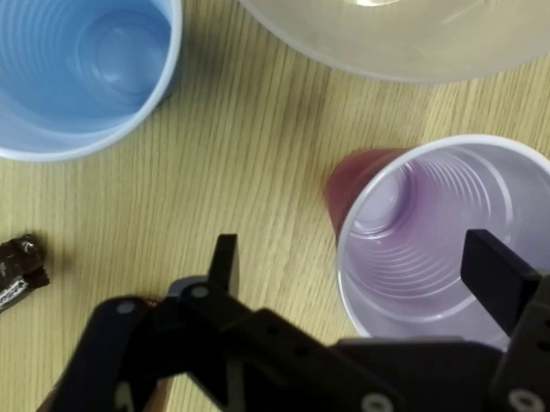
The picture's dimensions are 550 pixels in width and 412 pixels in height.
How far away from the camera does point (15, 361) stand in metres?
0.28

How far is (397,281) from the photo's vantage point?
23.8 centimetres

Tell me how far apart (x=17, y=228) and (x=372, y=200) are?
22.7 cm

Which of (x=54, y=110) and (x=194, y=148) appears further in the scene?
(x=194, y=148)

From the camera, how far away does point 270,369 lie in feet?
0.27

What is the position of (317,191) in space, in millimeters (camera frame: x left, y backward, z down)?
(-27, -271, -9)

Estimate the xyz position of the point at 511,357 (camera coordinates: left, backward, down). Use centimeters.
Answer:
(-4.5, -8.0, 2.9)

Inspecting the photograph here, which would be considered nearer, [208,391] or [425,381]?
[425,381]

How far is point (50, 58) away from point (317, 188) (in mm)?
163

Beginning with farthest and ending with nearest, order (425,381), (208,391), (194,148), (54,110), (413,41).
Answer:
(194,148) > (413,41) > (54,110) > (208,391) > (425,381)

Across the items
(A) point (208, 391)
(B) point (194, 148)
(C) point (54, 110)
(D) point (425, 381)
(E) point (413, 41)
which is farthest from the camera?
(B) point (194, 148)

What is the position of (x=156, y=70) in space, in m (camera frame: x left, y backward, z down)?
(0.070, -0.248, -0.080)

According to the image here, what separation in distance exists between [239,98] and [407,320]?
0.16m

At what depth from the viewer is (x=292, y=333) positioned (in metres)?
0.09

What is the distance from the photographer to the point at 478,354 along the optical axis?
0.09 metres

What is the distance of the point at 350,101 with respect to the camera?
25.9 centimetres

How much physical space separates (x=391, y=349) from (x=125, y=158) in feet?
0.69

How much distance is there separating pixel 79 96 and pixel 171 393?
20.9cm

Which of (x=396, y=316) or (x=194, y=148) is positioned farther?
(x=194, y=148)

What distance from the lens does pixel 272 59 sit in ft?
0.82

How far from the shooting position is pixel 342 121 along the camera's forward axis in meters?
0.26

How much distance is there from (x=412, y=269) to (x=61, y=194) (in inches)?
8.58

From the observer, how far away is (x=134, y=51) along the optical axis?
0.24 m
